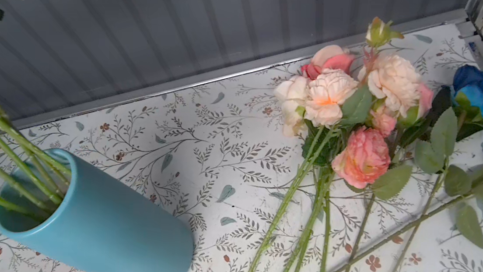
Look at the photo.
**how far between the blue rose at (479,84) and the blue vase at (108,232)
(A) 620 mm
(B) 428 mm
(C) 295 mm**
B

